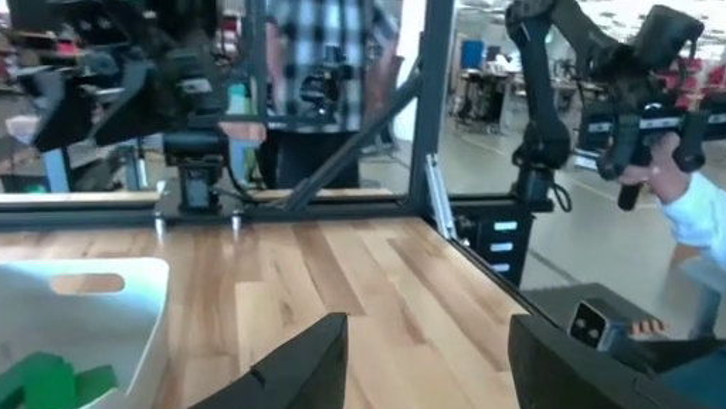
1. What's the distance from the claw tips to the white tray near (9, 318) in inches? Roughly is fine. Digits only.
17
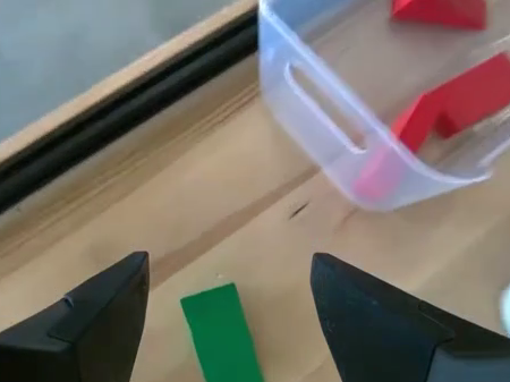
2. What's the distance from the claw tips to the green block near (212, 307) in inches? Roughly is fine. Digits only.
4
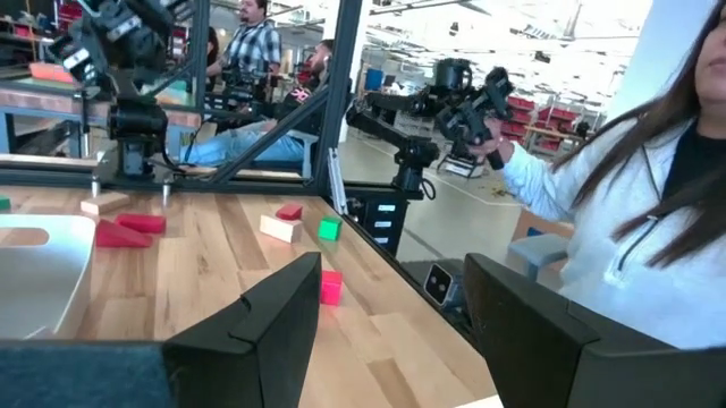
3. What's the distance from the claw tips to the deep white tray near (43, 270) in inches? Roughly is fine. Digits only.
16
